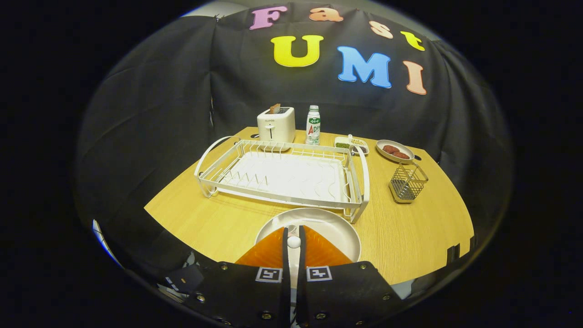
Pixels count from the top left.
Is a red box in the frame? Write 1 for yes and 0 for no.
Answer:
0
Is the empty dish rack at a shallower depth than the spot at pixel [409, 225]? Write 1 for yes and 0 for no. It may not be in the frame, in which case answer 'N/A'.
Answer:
0
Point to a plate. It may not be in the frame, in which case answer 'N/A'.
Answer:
[339, 230]
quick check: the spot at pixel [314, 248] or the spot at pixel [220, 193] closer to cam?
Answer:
the spot at pixel [314, 248]
